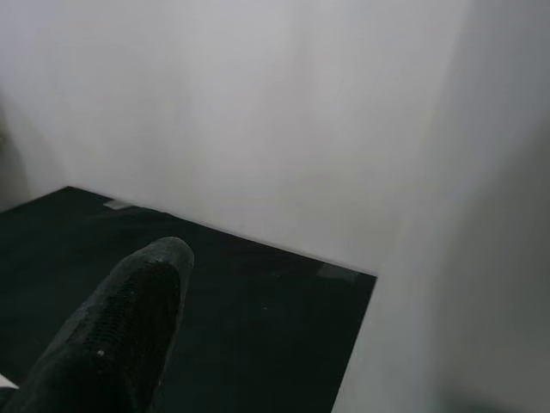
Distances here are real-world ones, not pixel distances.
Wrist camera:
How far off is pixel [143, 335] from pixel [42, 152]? 101 centimeters
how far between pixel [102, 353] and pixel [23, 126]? 104 centimeters
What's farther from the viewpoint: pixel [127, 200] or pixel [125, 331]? pixel [127, 200]
